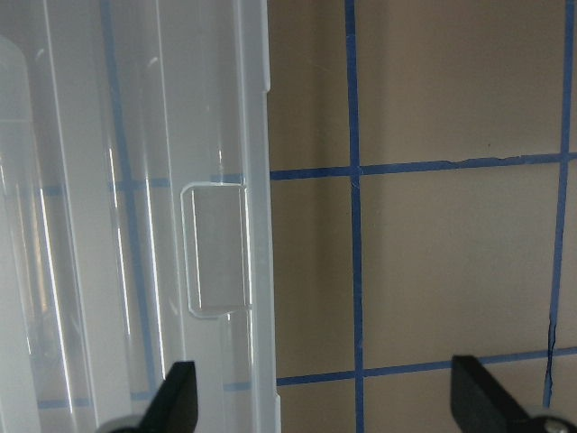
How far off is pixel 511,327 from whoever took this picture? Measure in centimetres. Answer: 50.6
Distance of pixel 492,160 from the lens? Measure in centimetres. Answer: 46.3
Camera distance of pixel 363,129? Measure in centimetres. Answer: 44.4
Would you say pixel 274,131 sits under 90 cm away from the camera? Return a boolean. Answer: true
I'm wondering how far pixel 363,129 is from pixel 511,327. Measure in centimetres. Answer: 30.3
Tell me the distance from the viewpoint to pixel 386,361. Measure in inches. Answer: 19.6
